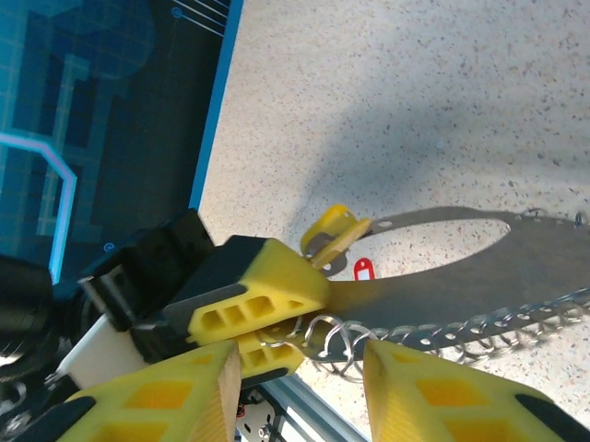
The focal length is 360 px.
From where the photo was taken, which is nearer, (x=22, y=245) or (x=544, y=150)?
(x=544, y=150)

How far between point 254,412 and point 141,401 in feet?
1.453

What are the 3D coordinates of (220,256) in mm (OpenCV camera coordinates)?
(-38, 16, 180)

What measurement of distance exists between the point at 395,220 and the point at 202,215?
0.419 meters

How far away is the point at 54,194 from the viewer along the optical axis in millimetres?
595

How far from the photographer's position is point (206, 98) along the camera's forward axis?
721mm

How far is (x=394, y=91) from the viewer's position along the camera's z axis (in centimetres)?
36.8

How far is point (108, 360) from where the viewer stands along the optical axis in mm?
163

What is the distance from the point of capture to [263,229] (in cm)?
51.3

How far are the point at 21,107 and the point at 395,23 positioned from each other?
554mm

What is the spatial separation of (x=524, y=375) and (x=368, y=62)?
0.333 m

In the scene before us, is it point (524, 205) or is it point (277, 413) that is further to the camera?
point (277, 413)

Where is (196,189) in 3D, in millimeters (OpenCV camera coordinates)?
(-199, -71, 722)

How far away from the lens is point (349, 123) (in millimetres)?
409

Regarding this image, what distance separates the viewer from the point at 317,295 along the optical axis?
6.09 inches

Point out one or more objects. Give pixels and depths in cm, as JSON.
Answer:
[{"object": "red key", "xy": [364, 269], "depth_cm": 36.7}]

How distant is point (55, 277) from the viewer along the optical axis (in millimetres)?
621

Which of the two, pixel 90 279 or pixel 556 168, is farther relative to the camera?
pixel 556 168
